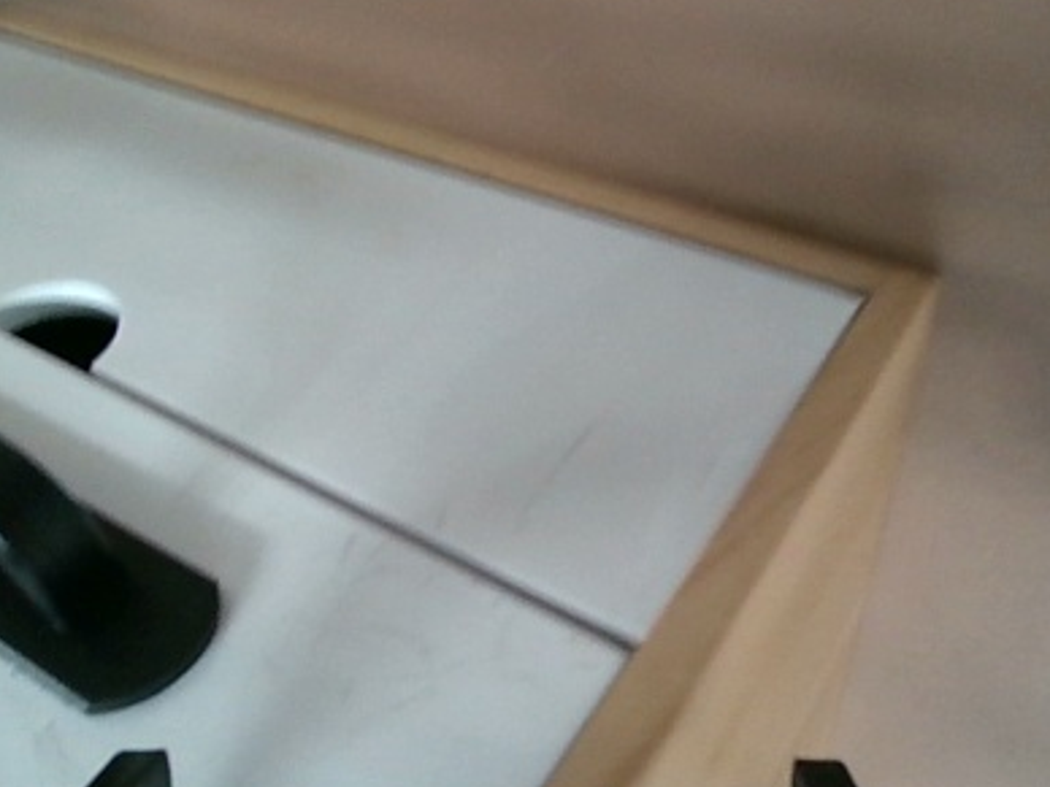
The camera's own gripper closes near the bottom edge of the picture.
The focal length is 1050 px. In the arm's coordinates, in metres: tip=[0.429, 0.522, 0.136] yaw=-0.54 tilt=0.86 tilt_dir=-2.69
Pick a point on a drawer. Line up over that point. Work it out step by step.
Drawer: pixel (550, 390)
Going straight down, the gripper lands at: (492, 777)
Error right in the picture ≈ -0.034 m, ignoring height (the point only appears right of the landing spot because of the viewpoint)
Error up in the picture ≈ 0.005 m
Picture right, in the arm's axes = (cos(yaw), sin(yaw)) = (cos(-0.54), sin(-0.54)) = (0.858, -0.514)
Picture up, in the arm's axes = (-sin(yaw), cos(yaw)) = (0.514, 0.858)
Move = error right × picture right + error up × picture up = -0.034 × (0.858, -0.514) + 0.005 × (0.514, 0.858) = (-0.027, 0.022) m
Target = tip + move = (0.429, 0.522) + (-0.027, 0.022) = (0.402, 0.544) m
Distance to move = √((-0.027)² + 0.022²) = 0.035 m
Lined up already (within 0.02 m)? 0.035 ≥ 0.02, so no
